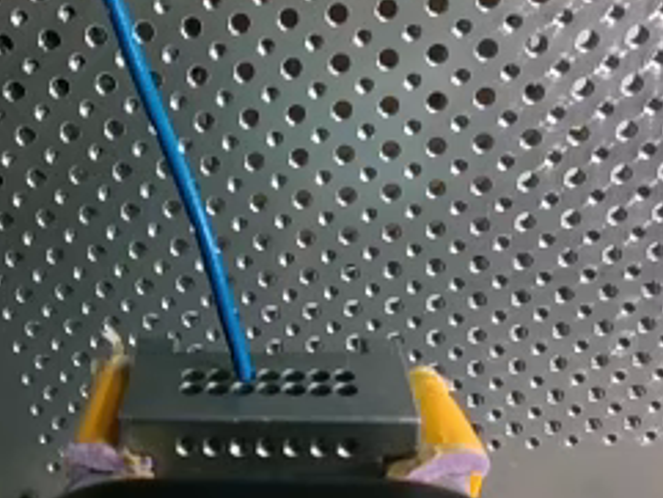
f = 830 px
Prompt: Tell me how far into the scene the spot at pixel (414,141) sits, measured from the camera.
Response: 36.8 cm, roughly.

